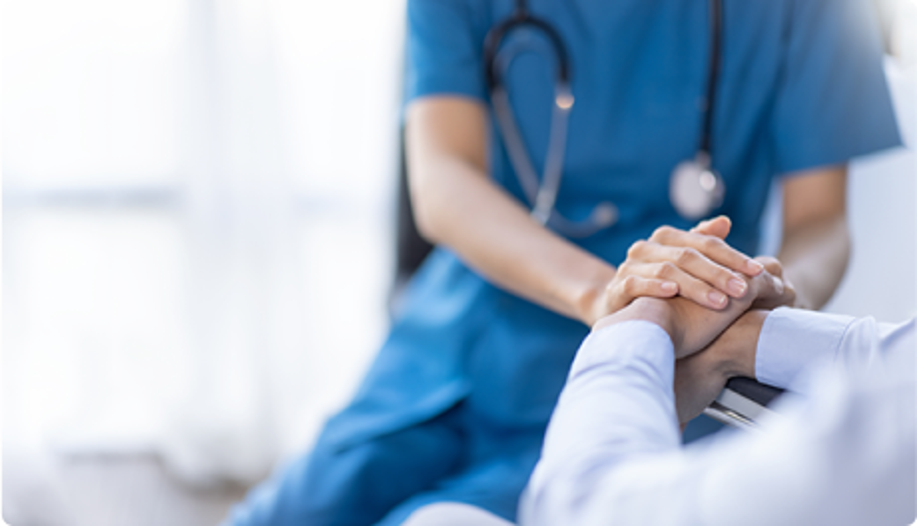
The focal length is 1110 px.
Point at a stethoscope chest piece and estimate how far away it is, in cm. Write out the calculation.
Position in the image: (696, 188)
Edges: (692, 220), (700, 154)
Span in pixels = √((700 − 692)² + (220 − 154)²) = 66 px
Actual span ≈ 5.3 cm
Depth = focal length × actual span ÷ span in pixels = 1110 × 5.3 ÷ 66 = 89.1 cm
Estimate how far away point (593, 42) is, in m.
0.947
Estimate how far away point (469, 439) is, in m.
0.910
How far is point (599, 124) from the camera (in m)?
0.938
